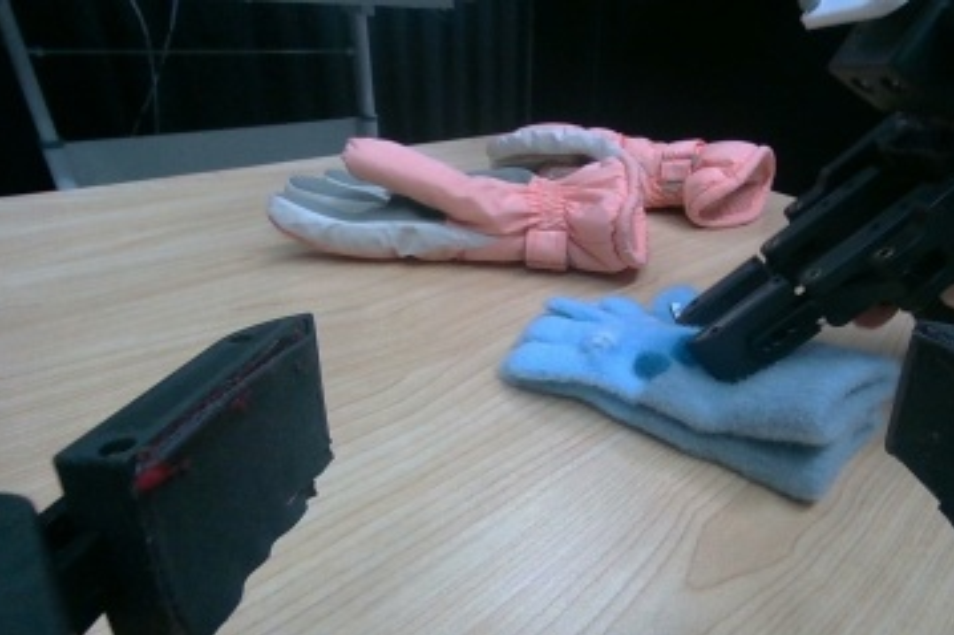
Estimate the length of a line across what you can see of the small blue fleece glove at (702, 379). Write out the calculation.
Actual size ~ 12.9 cm
Edges: (535, 320), (868, 438)
Apparent size = sqrt((868 - 535)**2 + (438 - 320)**2) = 353 px
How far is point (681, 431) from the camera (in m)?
0.198
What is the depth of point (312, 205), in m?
0.310
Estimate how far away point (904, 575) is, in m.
0.158
